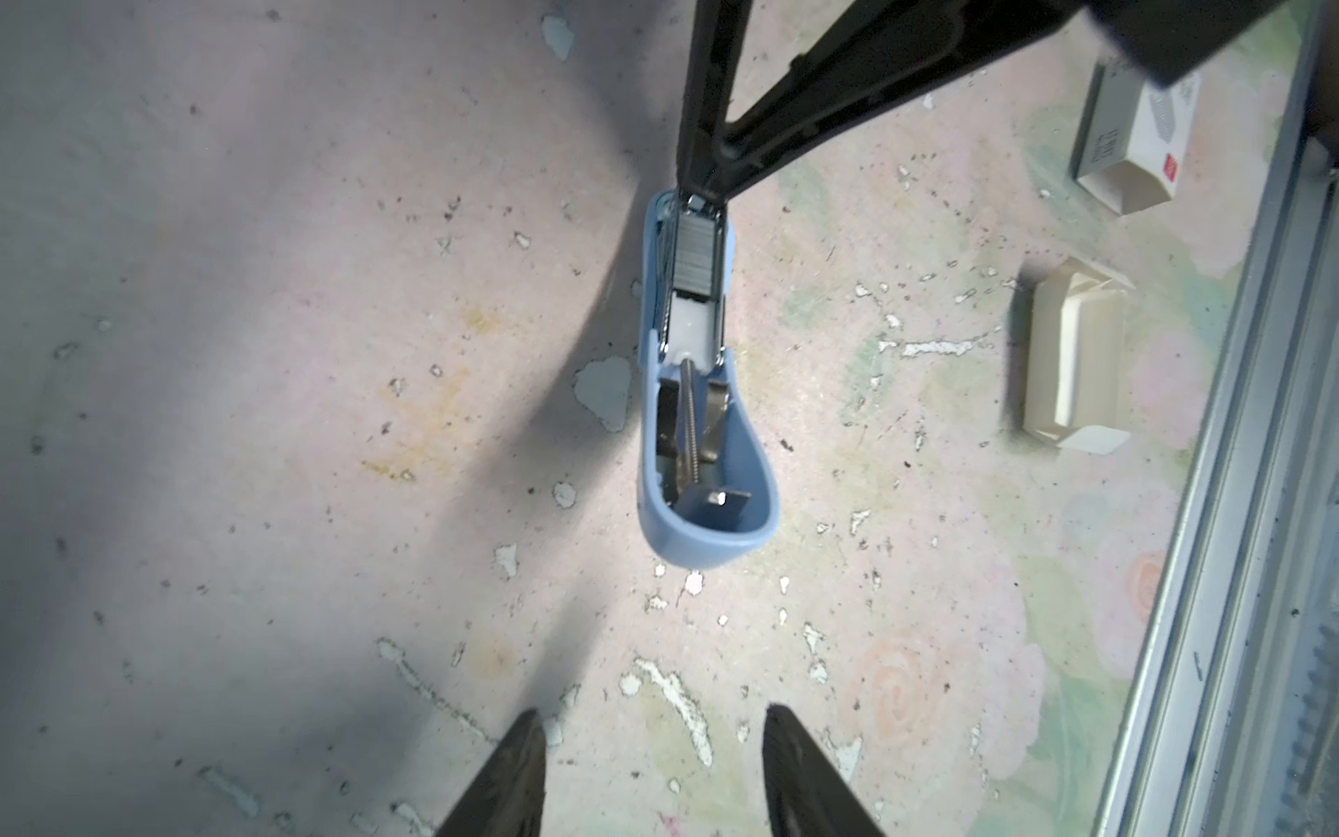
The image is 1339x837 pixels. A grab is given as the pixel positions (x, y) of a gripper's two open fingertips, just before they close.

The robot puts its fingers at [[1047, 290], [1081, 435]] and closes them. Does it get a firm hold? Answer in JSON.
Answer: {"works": false, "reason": "too_narrow"}

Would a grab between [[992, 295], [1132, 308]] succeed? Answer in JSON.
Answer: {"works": true}

